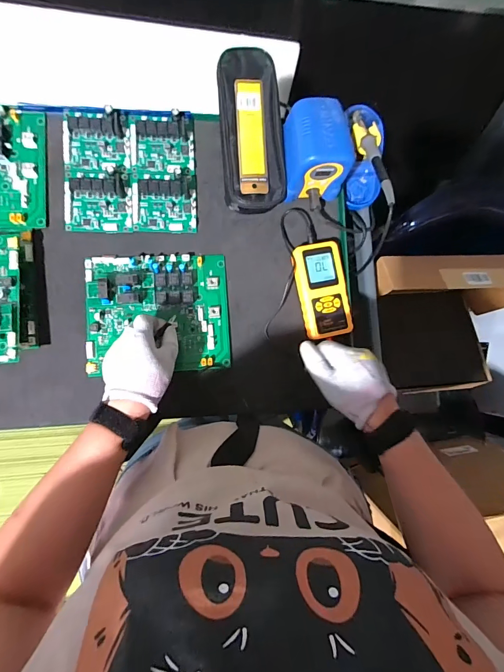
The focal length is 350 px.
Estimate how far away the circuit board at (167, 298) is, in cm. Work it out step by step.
Endpoints: (86, 315), (229, 315)
Real size ≈ 20.7 cm
Size in pixels = 229 − 86 = 143 px
Distance from the camera = focal length × real size / size in pixels = 350 × 20.7 / 143 = 50.7 cm
